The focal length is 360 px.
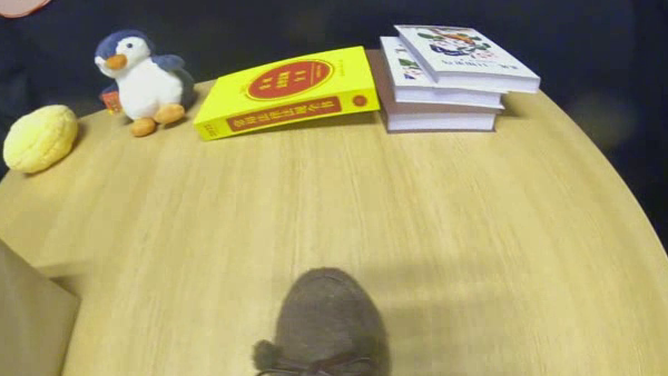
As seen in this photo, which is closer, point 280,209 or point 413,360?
point 413,360

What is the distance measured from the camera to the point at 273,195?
42.4 cm

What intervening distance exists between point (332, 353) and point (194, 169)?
37.1 cm

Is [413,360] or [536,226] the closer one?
[413,360]

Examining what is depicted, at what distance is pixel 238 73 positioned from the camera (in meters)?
0.613

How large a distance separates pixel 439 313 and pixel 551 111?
480 millimetres

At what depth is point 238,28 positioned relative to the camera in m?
0.696

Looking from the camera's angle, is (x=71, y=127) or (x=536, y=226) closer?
(x=536, y=226)

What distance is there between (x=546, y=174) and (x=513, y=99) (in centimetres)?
21.1

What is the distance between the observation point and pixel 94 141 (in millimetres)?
608

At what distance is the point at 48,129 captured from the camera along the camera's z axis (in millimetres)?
536

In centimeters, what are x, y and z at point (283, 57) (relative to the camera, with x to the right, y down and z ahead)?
(-9.4, -33.5, 75.4)

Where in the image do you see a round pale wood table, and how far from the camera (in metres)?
(454, 223), 0.366 metres

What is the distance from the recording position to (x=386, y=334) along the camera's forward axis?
0.276m

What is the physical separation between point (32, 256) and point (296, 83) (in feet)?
1.606

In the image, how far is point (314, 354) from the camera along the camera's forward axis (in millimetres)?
208

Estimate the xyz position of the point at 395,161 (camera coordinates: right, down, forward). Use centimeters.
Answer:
(7.7, -3.9, 45.1)

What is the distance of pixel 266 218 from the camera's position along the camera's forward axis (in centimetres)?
39.6
